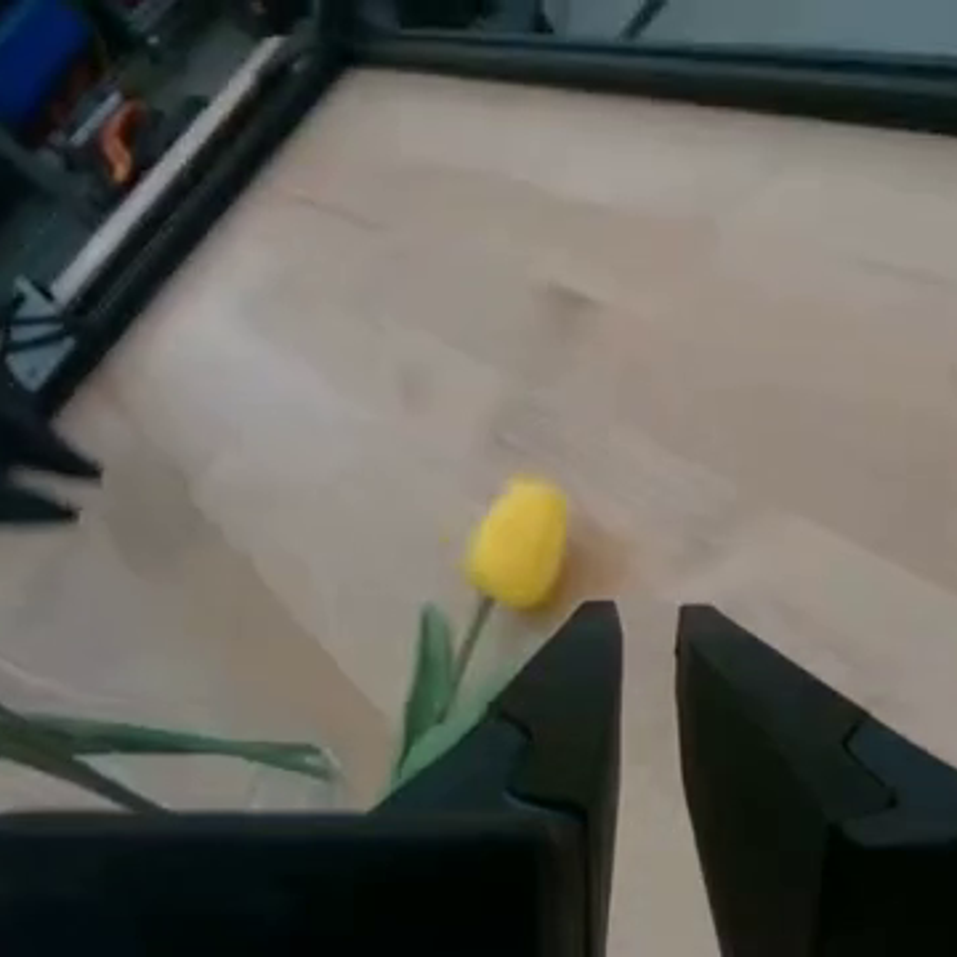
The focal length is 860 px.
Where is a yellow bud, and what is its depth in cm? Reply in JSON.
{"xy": [517, 554], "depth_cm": 29.4}
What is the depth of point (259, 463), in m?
0.45
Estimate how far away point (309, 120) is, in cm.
62.8
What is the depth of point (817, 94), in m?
0.35
